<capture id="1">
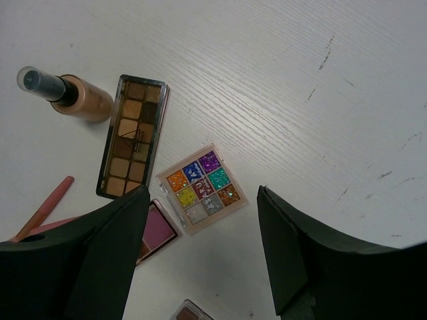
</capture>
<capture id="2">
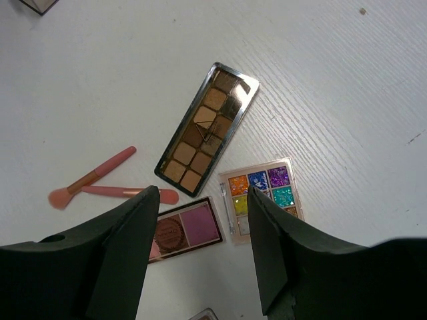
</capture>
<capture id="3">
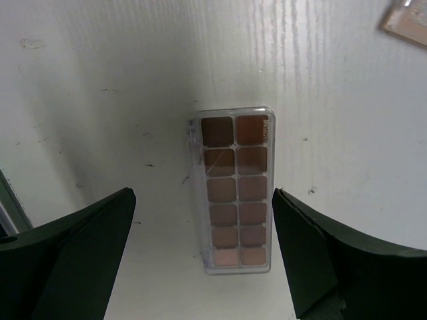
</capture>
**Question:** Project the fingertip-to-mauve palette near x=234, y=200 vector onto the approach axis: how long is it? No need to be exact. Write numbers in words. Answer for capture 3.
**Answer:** fourteen millimetres

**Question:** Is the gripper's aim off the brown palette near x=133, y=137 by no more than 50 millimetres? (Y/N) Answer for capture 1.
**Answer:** N

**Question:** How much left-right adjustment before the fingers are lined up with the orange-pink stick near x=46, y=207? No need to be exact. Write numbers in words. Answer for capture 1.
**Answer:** one hundred seventy-seven millimetres to the left

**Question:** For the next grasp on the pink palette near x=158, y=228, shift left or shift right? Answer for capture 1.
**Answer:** left

